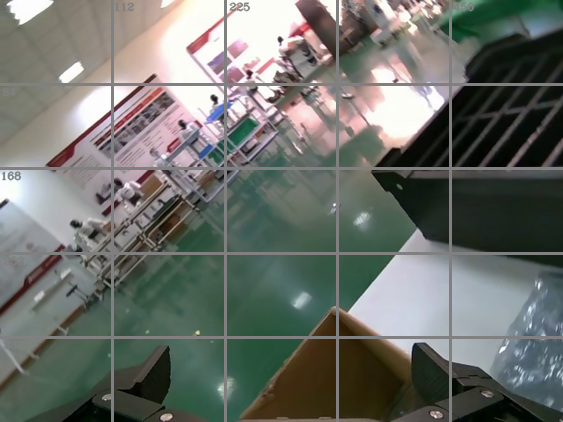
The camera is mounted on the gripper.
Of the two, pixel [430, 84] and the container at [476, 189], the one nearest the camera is the container at [476, 189].
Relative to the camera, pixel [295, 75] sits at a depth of 450 centimetres.
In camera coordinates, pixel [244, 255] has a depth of 357 centimetres.
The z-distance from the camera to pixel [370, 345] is 35 centimetres.
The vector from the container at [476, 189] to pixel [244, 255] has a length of 327 centimetres.
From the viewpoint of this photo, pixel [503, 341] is 38 centimetres away.
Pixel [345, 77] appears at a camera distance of 589 centimetres.
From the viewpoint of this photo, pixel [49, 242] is 598 centimetres away.
